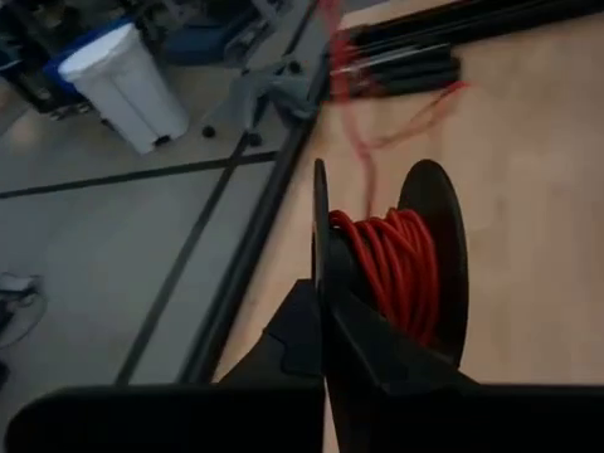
The range from the camera to the red windings at pixel (393, 267) is 12.2 centimeters.
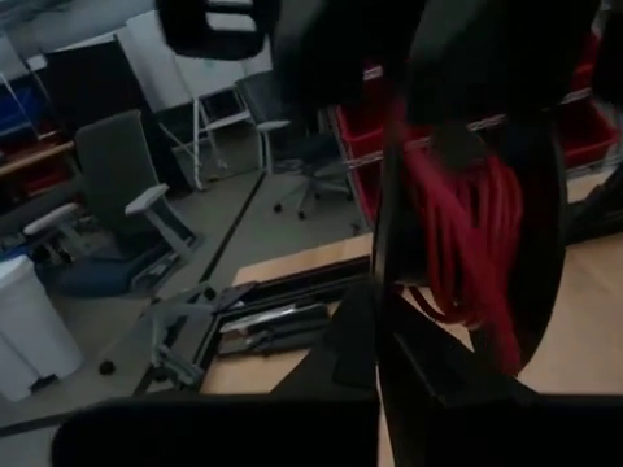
The range from the camera to pixel (235, 95) is 488.7 centimeters.
